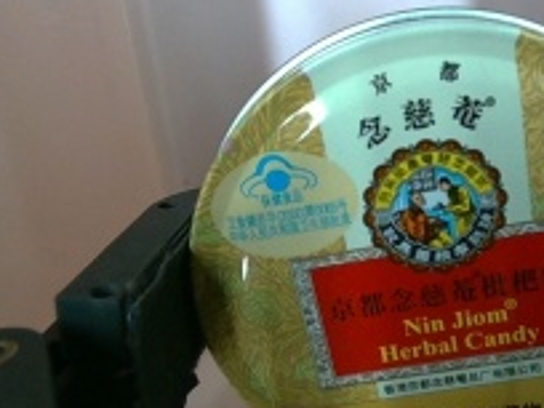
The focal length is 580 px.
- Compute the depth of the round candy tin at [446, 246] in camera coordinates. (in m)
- 0.067 m.
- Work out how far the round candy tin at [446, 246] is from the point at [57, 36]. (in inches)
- 5.4 in.
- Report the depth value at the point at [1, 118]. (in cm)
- 17.8 cm.
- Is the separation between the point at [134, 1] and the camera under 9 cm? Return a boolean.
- False
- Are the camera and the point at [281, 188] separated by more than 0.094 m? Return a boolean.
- False
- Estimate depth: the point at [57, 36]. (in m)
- 0.167 m.
